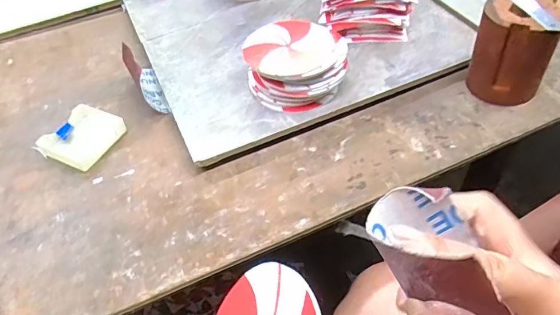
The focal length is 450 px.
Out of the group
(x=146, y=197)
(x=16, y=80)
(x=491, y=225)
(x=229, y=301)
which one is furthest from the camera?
(x=16, y=80)

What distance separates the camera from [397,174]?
1.504 feet

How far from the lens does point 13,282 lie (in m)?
0.418

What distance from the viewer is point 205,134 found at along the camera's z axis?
1.643 feet

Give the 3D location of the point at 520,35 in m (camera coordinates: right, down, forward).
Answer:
(0.239, -0.122, 0.450)

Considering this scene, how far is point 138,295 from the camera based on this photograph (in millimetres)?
403

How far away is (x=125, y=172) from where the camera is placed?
1.635ft

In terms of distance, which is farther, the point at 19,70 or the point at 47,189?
the point at 19,70

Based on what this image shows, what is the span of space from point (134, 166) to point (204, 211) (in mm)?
107

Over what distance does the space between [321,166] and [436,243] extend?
316mm

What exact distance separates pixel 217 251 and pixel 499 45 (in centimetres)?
35.6

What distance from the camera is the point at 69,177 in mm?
500

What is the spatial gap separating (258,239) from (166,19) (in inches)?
15.69

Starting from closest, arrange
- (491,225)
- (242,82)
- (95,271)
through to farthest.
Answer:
1. (491,225)
2. (95,271)
3. (242,82)

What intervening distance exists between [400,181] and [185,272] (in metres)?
0.226

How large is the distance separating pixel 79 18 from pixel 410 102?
53.1 cm

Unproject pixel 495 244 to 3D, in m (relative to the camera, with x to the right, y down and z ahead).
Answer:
(0.092, 0.037, 0.193)

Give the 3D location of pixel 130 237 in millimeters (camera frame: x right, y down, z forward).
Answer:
(-146, 78, 442)

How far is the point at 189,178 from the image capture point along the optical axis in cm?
48.7

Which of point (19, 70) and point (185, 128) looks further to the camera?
point (19, 70)

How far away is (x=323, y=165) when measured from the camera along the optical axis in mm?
483

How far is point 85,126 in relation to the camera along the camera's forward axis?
54.1cm
